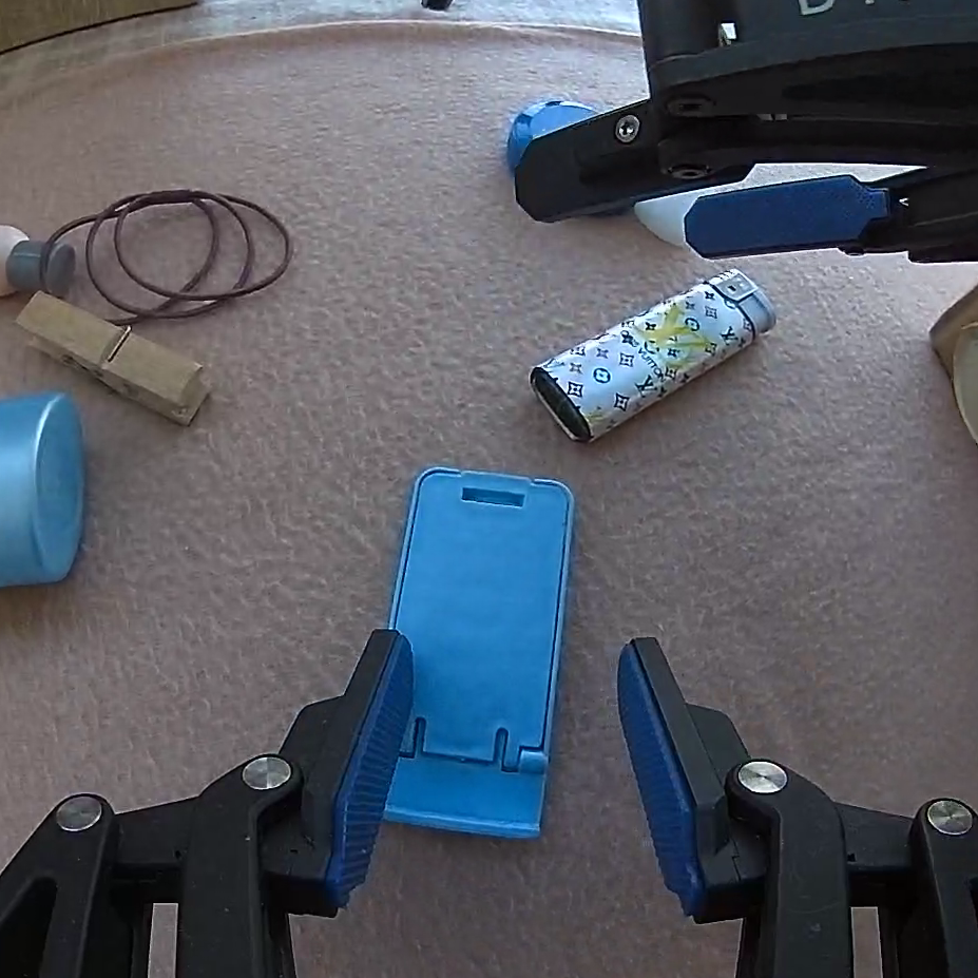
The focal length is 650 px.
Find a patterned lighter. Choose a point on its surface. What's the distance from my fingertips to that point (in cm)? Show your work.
Where the fingertips would meet: at (514, 649), depth ~ 13.1 cm
Patterned lighter: at (602, 381), depth ~ 15.7 cm
Ahead = object depth - fingertip depth = 15.7 - 13.1 = 2.6 cm
Right of the fingertips ~ 2.2 cm
Down from the fingertips ~ -5.9 cm
Straight-line distance = sqrt(ahead**2 + right**2 + down**2) = sqrt(2.6**2 + 2.2**2 + (-5.9)**2) = 6.8 cm
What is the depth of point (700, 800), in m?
0.07
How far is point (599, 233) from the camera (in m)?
0.19
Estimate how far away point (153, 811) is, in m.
0.07
